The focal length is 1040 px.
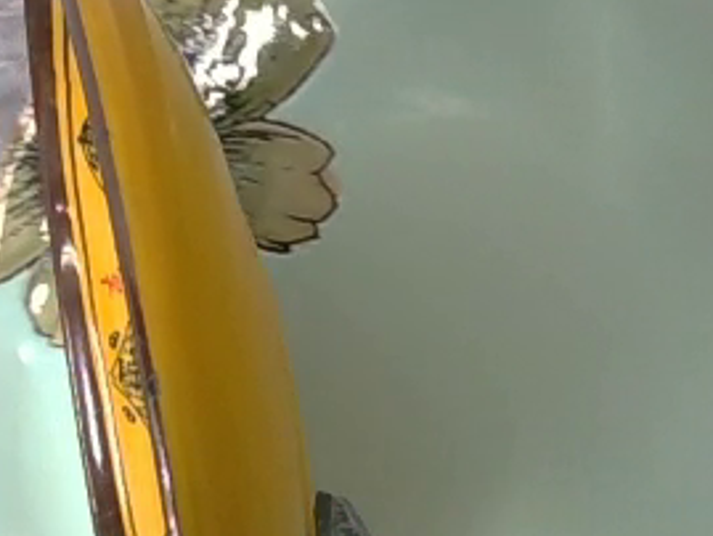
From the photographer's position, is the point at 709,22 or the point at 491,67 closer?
the point at 709,22

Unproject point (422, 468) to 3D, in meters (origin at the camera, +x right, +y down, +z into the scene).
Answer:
(0.013, 0.038, 0.196)

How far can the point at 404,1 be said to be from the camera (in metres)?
0.195

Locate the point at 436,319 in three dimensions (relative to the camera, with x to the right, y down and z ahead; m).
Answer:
(0.015, 0.010, 0.198)

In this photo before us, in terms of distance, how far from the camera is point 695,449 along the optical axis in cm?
16.9

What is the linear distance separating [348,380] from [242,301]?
101mm

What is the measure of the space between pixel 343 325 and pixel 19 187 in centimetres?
8.5

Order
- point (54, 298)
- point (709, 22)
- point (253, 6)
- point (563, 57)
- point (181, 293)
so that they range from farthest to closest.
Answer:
point (54, 298) → point (253, 6) → point (563, 57) → point (709, 22) → point (181, 293)

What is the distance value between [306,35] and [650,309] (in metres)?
0.085

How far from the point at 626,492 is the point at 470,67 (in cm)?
8.0

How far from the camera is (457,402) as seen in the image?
19.5 cm

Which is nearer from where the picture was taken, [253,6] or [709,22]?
[709,22]

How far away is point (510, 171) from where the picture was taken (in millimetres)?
192

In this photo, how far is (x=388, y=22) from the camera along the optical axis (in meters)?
0.199

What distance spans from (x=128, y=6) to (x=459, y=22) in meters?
0.084

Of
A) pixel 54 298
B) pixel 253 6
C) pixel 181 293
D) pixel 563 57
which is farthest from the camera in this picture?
pixel 54 298

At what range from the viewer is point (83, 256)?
8.30 inches

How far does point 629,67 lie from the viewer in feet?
0.562

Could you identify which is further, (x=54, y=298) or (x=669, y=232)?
(x=54, y=298)

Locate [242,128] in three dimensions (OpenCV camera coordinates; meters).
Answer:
(-0.024, -0.028, 0.216)

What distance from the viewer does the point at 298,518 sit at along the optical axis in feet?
0.343

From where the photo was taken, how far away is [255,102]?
0.706 ft

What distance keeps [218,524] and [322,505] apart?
0.046 m
